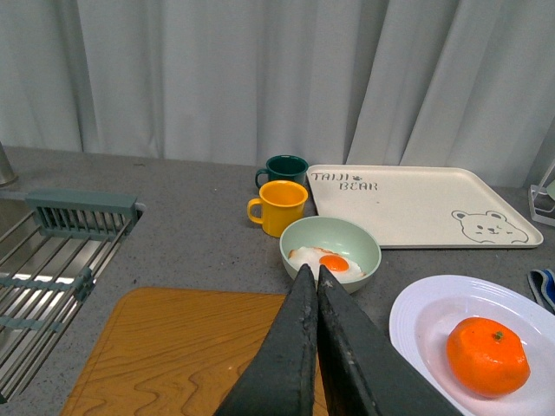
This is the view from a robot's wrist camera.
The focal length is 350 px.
- which nearer the point at 334,219 vs the point at 540,338: The point at 540,338
- the point at 95,24 compared to the point at 133,295, nearer: The point at 133,295
- distance camera to the steel-barred sink rack near 43,269: 56.2 cm
- d(the point at 115,139, the steel-barred sink rack near 43,269): 31.8 cm
- the point at 540,338–the point at 404,148 distance: 45.2 cm
- the point at 179,254 depth (from camera): 51.3 cm
- depth reading for the point at 404,148: 74.5 cm
